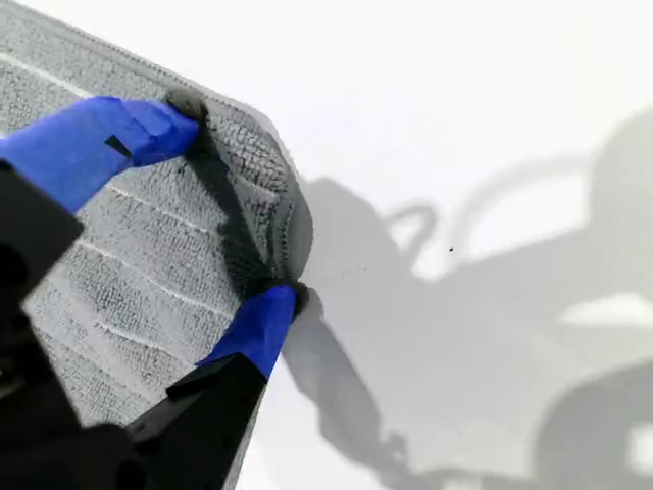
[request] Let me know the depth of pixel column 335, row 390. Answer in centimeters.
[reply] Approx. 15.9 cm
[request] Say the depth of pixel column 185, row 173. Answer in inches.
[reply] Approx. 6.1 in
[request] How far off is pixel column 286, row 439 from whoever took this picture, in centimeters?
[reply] Approx. 17.3 cm
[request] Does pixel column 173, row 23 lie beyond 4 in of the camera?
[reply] Yes
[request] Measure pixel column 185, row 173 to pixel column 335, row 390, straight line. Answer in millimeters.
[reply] Approx. 90 mm
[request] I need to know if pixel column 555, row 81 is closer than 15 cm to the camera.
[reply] Yes
